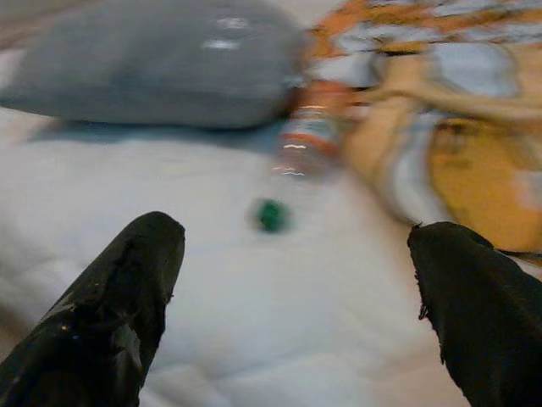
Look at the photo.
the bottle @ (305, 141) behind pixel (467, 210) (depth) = 0.089m
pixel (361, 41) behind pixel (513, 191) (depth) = 0.389m
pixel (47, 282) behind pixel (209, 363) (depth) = 0.099m
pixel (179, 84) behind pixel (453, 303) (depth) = 0.307m
